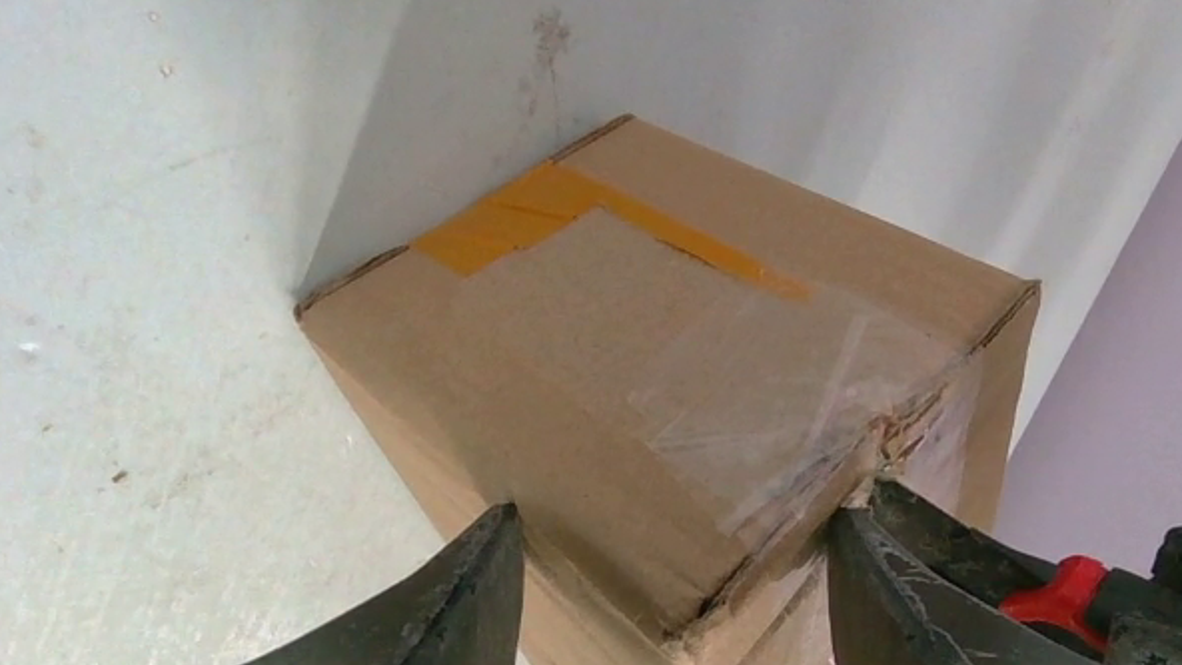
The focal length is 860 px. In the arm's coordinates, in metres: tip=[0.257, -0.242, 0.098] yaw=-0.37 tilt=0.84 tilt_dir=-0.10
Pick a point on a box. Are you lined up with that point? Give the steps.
Box: pixel (663, 346)
Going straight down, the gripper lands at: (677, 525)
Error right in the picture ≈ 0.020 m
Error up in the picture ≈ 0.018 m
Picture right, in the arm's axes = (cos(yaw), sin(yaw)) = (cos(-0.37), sin(-0.37)) = (0.932, -0.362)
Picture up, in the arm's axes = (-sin(yaw), cos(yaw)) = (0.362, 0.932)
Move = error right × picture right + error up × picture up = 0.020 × (0.932, -0.362) + 0.018 × (0.362, 0.932) = (0.025, 0.010) m
Target = tip + move = (0.257, -0.242) + (0.025, 0.010) = (0.282, -0.232) m
Length of the move = √(0.025² + 0.010²) = 0.027 m
Lined up (within 0.02 m)? 0.027 ≥ 0.02, so no
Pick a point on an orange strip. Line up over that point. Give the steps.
Orange strip: pixel (528, 210)
Going straight down, the gripper lands at: (677, 525)
Error right in the picture ≈ 0.033 m (measured in the arm's xy plane; from this camera angle, the point appears left of the landing spot)
Error up in the picture ≈ 0.022 m
Picture right, in the arm's axes = (cos(yaw), sin(yaw)) = (cos(-0.37), sin(-0.37)) = (0.932, -0.362)
Picture up, in the arm's axes = (-sin(yaw), cos(yaw)) = (0.362, 0.932)
Move = error right × picture right + error up × picture up = 0.033 × (0.932, -0.362) + 0.022 × (0.362, 0.932) = (0.039, 0.009) m
Target = tip + move = (0.257, -0.242) + (0.039, 0.009) = (0.296, -0.233) m
Length of the move = √(0.039² + 0.009²) = 0.040 m
Lined up before the move (within 0.02 m)? 0.040 ≥ 0.02, so no
